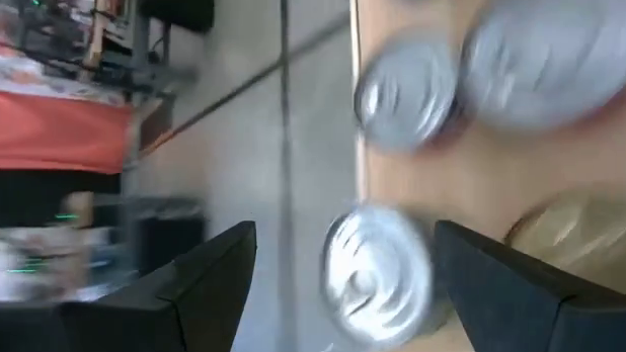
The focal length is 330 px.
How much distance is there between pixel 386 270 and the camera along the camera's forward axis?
0.18 meters

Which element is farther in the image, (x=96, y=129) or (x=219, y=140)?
(x=96, y=129)

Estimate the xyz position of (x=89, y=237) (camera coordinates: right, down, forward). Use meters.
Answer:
(-1.615, 0.444, 2.376)

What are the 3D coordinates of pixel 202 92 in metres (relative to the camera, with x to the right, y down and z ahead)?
(-0.954, -0.719, 2.844)

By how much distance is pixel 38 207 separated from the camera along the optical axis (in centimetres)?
347.4

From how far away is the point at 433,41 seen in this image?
0.21 m

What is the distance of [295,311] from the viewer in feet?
5.53

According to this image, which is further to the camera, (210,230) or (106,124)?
(106,124)

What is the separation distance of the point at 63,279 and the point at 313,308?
199.4 centimetres

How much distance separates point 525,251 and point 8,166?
465.1 centimetres

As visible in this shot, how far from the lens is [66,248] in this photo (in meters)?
2.50

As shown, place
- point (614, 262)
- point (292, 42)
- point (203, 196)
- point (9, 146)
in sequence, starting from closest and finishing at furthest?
point (614, 262) → point (292, 42) → point (203, 196) → point (9, 146)

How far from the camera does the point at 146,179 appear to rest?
3826 mm

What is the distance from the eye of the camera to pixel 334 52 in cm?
163.0

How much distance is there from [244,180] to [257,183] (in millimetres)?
162

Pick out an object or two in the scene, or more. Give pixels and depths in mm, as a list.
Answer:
- silver tin (378, 268): 190 mm

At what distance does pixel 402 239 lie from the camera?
0.589 ft

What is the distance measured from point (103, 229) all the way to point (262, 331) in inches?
56.83
